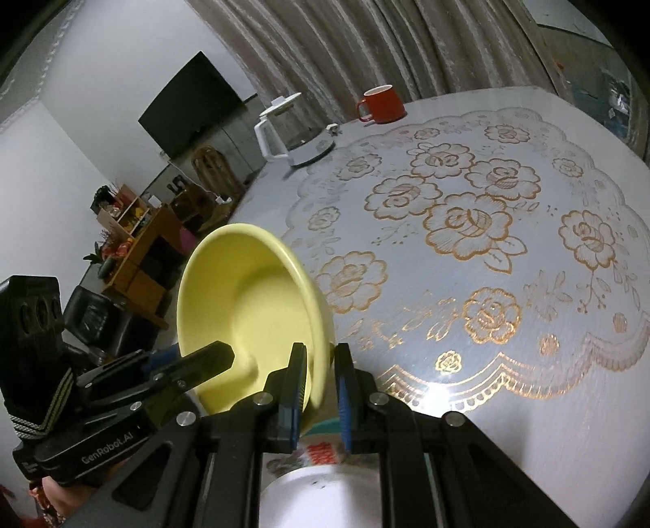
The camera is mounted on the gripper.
[request] From where the camera stands, is the point at (179, 244) or the point at (486, 216) closer?
[reply] point at (486, 216)
[request] What's the camera's distance to the point at (183, 384) in inches? Number only.
[reply] 4.5
[request] How far is the point at (152, 214) from where the picture was taken in inches? Number only.
[reply] 97.0
[request] What's the as-the-crow-flies distance from the point at (486, 216) to the point at (405, 171) in inches? Number only.
[reply] 6.8
[request] Which is at less depth: the point at (405, 171) or the point at (319, 498)?
[reply] point at (319, 498)
